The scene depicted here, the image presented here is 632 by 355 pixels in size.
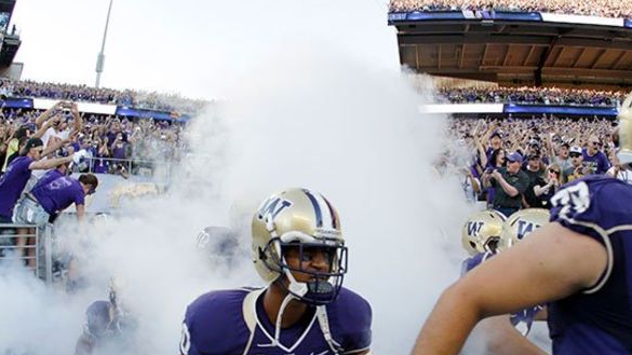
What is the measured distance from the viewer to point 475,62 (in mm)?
2676

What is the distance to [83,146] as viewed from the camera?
19.9 feet

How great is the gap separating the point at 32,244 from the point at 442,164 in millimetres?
2924

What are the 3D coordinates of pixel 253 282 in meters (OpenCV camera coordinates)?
(-0.26, 0.45, 3.09)

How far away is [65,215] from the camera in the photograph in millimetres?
4994

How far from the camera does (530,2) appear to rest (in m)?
2.58

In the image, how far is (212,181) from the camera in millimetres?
3651

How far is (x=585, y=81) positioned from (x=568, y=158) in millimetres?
336

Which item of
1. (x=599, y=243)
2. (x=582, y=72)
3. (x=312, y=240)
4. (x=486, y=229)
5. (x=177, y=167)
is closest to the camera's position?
(x=599, y=243)

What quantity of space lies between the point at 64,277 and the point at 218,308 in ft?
9.42

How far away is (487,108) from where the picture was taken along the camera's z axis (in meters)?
2.81

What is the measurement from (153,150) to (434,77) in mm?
2321

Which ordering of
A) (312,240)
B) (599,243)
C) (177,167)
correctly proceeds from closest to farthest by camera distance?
(599,243) < (312,240) < (177,167)

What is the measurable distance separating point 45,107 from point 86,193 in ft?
2.66

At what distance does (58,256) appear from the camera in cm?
484

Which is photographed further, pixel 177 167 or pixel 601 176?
pixel 177 167

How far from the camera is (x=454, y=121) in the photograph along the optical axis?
3.01 meters

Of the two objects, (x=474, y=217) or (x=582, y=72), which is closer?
(x=582, y=72)

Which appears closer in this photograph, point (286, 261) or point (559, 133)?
point (286, 261)

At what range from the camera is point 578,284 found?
129 centimetres

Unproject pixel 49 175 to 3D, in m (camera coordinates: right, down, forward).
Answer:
(-1.74, 0.00, 5.01)

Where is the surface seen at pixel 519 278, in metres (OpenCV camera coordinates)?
(0.37, 0.18, 1.29)

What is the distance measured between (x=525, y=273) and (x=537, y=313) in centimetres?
137
